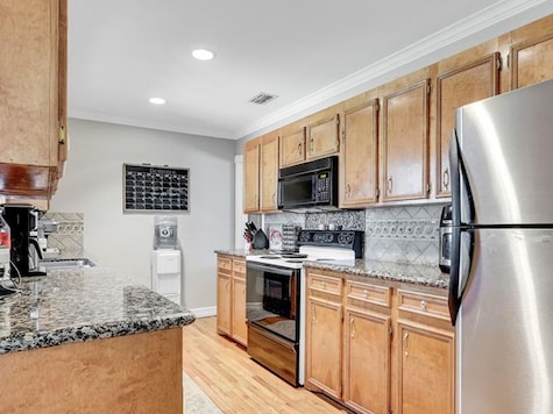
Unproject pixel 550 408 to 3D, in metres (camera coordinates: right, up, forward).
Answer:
(0.89, -0.66, 1.25)

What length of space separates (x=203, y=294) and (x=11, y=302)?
3.78 m

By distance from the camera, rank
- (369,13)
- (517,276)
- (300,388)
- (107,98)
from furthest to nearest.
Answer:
(107,98)
(300,388)
(369,13)
(517,276)

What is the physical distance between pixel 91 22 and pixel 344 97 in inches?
80.6

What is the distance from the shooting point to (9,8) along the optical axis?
2.86ft

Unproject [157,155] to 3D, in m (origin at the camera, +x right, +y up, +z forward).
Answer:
(-1.49, 0.65, 4.64)

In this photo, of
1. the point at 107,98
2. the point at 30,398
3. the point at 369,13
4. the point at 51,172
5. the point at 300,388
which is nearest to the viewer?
the point at 30,398

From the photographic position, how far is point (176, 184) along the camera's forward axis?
476 centimetres

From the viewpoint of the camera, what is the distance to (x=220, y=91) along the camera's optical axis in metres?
3.54

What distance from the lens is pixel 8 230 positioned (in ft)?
6.48

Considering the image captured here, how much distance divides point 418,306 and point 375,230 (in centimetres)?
117

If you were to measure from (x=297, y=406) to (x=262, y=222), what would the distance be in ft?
8.39

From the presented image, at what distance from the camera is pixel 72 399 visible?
903 mm

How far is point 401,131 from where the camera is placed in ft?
8.39

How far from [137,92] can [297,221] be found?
2070 millimetres

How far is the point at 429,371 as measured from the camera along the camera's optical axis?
1914mm

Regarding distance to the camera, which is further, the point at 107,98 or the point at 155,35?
the point at 107,98

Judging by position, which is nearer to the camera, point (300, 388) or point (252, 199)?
point (300, 388)

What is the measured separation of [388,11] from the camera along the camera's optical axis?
7.42 feet

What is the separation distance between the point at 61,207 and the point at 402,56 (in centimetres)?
366

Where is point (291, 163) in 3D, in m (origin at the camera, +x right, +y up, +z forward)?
(0.14, 0.42, 3.67)

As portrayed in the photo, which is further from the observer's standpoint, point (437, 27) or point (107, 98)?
point (107, 98)

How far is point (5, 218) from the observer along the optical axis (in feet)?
6.49
